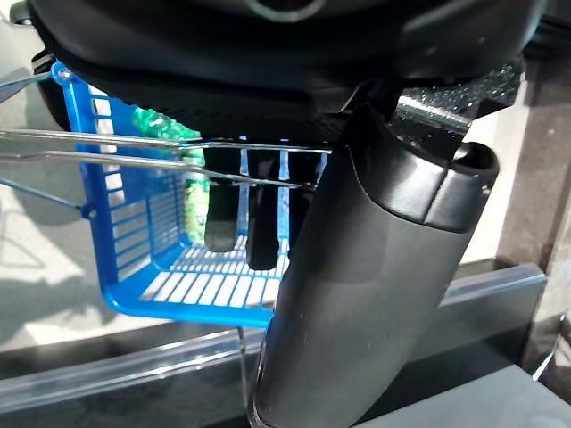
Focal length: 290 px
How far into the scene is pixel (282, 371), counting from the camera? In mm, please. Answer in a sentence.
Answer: The camera is 83 mm from pixel (282, 371).
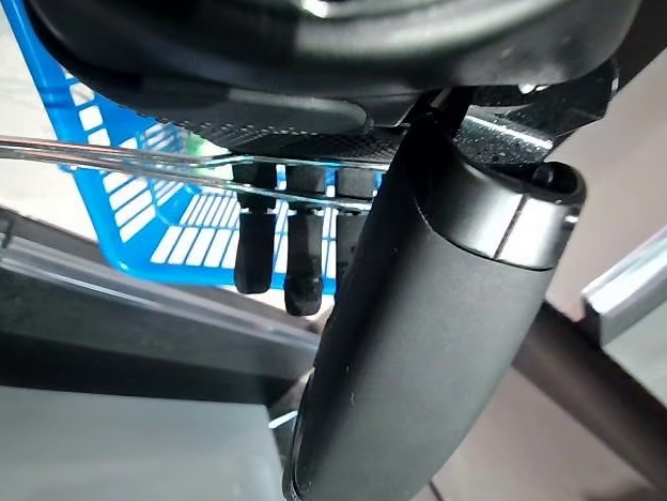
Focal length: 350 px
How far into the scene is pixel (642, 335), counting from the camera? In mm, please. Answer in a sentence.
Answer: The camera is 629 mm from pixel (642, 335).
